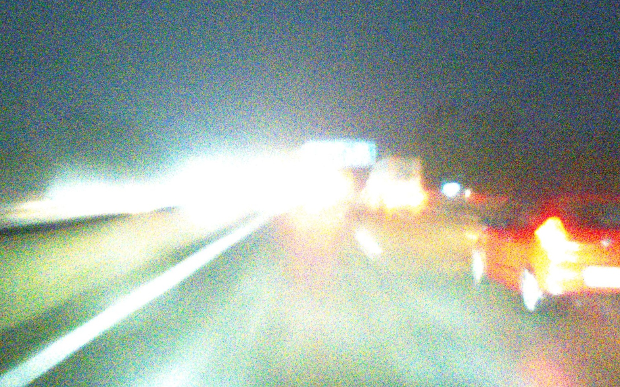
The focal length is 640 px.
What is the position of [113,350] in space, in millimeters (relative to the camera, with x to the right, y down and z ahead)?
(-1846, 1410, 6093)

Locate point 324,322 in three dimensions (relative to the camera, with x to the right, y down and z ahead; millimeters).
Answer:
(163, 1406, 7355)

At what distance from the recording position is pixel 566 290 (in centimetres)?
683

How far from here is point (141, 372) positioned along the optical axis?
5368 millimetres

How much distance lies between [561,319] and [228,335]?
12.6 ft

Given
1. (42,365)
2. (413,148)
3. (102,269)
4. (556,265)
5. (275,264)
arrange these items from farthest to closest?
1. (413,148)
2. (275,264)
3. (102,269)
4. (556,265)
5. (42,365)

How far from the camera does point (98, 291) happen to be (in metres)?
9.50

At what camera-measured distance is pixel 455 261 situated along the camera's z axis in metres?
13.4

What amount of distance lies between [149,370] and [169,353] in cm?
47

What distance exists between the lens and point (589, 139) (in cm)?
3837

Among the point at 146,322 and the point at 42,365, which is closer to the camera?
the point at 42,365

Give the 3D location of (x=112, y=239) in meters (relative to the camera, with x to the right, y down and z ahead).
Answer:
(-3.39, 0.75, 11.08)

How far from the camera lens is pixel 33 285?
796 centimetres

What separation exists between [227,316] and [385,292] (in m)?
2.76

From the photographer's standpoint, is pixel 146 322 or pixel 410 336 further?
pixel 146 322

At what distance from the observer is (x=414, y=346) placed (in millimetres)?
6378

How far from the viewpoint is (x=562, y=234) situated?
714cm

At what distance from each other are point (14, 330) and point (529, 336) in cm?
545

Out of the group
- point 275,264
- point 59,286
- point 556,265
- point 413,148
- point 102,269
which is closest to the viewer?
point 556,265

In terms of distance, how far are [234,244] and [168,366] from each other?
11774 mm

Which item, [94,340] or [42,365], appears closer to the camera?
[42,365]

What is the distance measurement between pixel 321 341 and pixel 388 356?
0.83 metres

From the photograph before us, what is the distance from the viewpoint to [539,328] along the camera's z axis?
7119 millimetres
